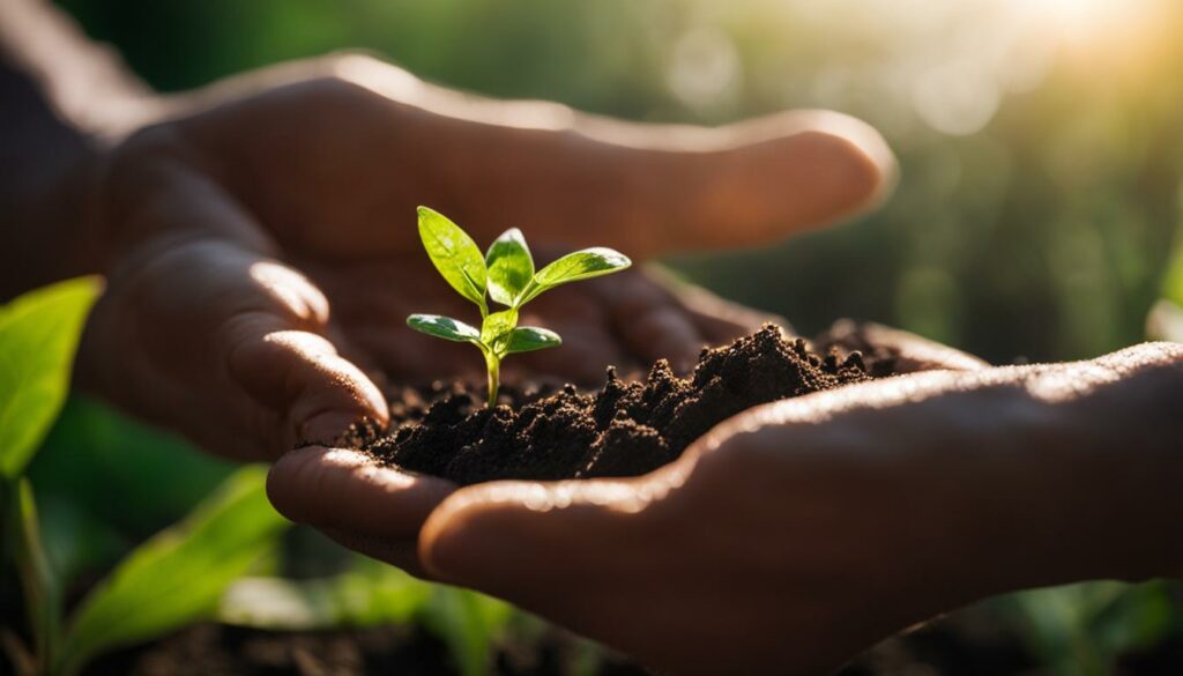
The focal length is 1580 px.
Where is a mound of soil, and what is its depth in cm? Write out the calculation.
Location: (601, 415)
Edges: (341, 443), (880, 368)
Apparent size = √((880 − 341)² + (443 − 368)²) = 544 px
True size ≈ 11.8 cm
Depth = focal length × true size / apparent size = 1580 × 11.8 / 544 = 34.3 cm
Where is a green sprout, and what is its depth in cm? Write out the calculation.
Location: (499, 287)
Edges: (407, 318), (625, 268)
Apparent size = √((625 − 407)² + (318 − 268)²) = 224 px
True size ≈ 5.1 cm
Depth = focal length × true size / apparent size = 1580 × 5.1 / 224 = 36.0 cm
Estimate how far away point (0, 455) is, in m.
0.444
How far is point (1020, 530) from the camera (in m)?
0.290
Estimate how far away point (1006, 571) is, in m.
0.294
